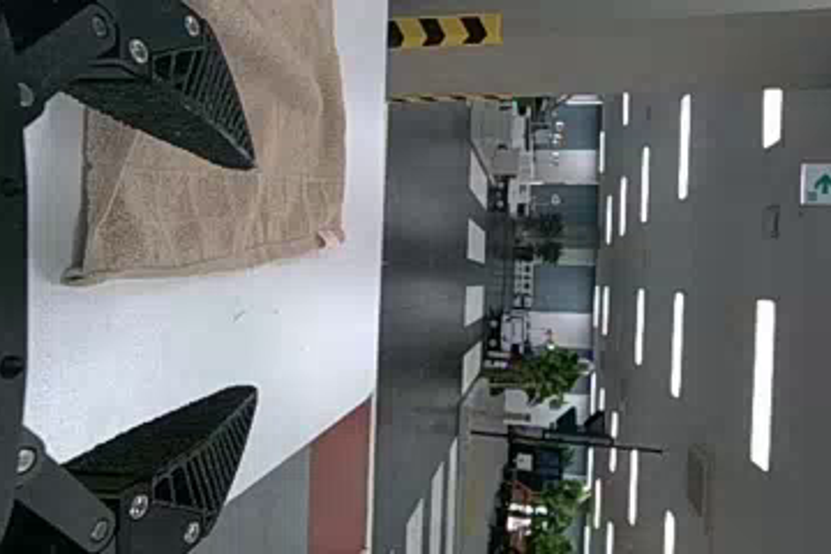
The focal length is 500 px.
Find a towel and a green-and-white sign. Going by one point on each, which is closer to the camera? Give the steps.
Towel: at (185, 215), depth ≈ 30.4 cm
Green-and-white sign: at (825, 190), depth ≈ 272.7 cm
Depths: 30.4 < 272.7
Answer: towel
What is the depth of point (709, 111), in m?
5.301
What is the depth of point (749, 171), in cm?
420.8
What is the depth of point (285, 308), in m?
0.455
